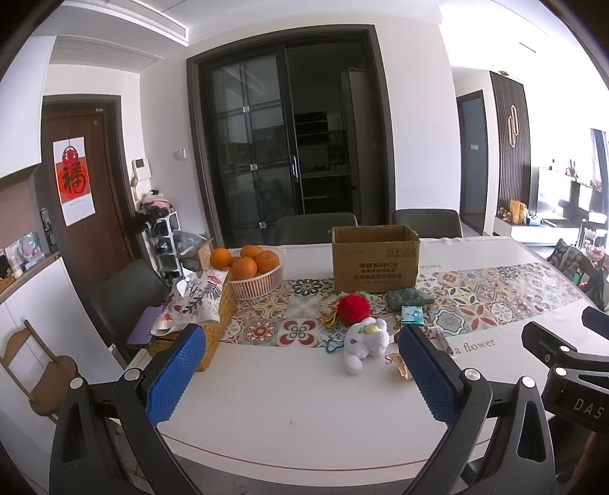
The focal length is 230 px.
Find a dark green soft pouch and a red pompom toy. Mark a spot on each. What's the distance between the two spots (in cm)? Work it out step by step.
Dark green soft pouch: at (408, 297), depth ≈ 54.6 cm
Red pompom toy: at (354, 307), depth ≈ 50.3 cm
Gap across the image ≈ 15.7 cm
Depth gap = 54.6 − 50.3 = 4.3 cm
Distance = √(gap across the image² + depth gap²) = √(15.7² + 4.3²) = 16.3 cm
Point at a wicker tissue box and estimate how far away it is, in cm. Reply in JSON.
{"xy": [198, 312], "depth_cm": 40.6}
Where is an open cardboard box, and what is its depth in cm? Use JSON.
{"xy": [374, 256], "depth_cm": 57.6}
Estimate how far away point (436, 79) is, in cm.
117.4
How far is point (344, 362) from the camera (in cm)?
40.9
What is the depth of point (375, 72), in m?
1.279
